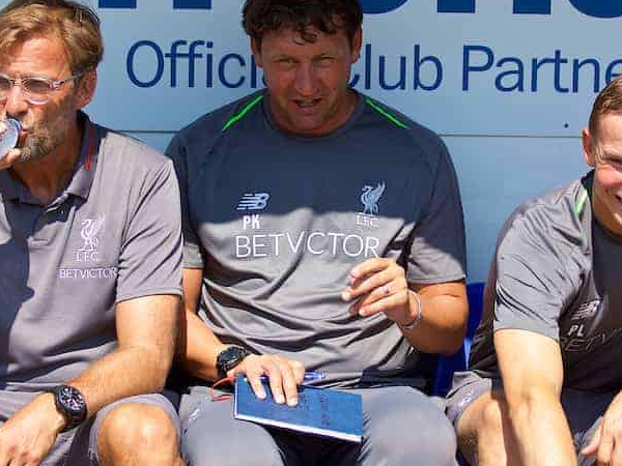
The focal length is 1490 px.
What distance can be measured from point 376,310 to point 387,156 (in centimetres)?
55

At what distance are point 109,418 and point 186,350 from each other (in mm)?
452

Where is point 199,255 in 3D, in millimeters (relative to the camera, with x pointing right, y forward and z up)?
(-280, 3776, -56)

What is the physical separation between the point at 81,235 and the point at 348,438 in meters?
0.81

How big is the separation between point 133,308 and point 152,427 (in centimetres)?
37

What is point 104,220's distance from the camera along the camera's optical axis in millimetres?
3549

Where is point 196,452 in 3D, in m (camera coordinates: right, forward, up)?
(-0.25, 3.30, -0.48)

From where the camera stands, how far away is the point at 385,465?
3290mm

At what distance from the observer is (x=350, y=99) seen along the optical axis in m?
3.91

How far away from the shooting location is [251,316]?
3.73 meters

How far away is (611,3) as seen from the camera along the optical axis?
4225 mm

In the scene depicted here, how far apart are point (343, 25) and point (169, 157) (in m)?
0.56

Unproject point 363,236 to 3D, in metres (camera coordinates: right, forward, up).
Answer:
(0.13, 3.73, -0.01)

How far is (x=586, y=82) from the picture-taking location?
424cm

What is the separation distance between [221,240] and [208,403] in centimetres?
46

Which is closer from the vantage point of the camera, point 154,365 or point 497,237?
point 154,365

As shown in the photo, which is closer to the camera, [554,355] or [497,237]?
[554,355]

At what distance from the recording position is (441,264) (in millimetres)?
3727

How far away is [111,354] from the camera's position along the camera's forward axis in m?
3.42

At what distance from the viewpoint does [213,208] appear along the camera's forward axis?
3.78m

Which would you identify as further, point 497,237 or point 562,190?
point 497,237
